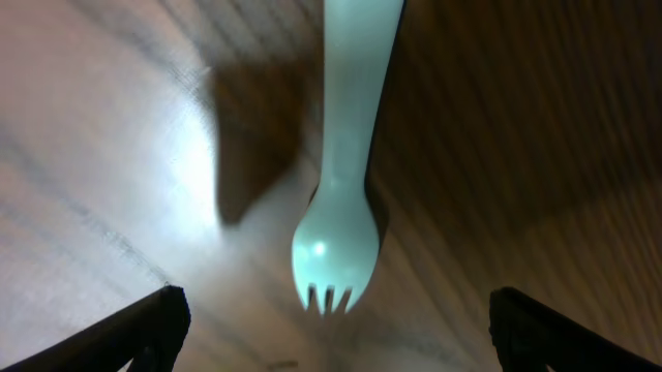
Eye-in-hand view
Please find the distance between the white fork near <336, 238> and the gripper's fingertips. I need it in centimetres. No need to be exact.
2
